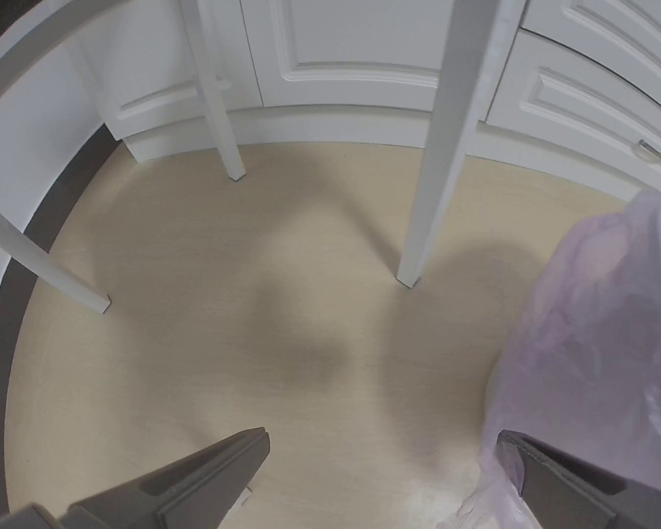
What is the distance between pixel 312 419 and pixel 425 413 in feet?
0.41

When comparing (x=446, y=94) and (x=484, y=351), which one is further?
(x=484, y=351)

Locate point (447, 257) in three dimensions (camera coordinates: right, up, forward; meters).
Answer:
(0.165, 0.014, 0.337)

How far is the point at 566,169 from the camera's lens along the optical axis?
403mm

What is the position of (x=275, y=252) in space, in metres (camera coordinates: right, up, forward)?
(-0.079, 0.018, 0.371)

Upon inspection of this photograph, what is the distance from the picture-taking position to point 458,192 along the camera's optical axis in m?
0.41

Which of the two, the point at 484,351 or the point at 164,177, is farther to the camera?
the point at 164,177

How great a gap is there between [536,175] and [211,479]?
65.8cm

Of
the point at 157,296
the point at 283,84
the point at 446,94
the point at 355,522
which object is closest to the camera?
the point at 446,94

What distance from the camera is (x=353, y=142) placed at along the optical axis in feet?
1.65

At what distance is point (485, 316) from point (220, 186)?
49.8 cm

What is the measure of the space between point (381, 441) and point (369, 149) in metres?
0.49

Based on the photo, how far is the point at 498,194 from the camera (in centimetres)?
40.1

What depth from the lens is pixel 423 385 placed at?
0.816ft

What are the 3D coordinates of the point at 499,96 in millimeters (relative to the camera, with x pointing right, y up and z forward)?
(267, 302, 340)

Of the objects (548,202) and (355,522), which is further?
(548,202)

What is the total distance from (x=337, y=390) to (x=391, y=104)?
0.46 metres

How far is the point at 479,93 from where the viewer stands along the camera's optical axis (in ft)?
0.39

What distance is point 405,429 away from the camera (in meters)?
0.23

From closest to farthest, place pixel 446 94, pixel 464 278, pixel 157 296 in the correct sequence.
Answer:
pixel 446 94 → pixel 464 278 → pixel 157 296

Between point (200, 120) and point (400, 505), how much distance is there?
71.1 centimetres

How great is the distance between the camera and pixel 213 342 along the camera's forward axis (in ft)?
1.01

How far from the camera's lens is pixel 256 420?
0.25m
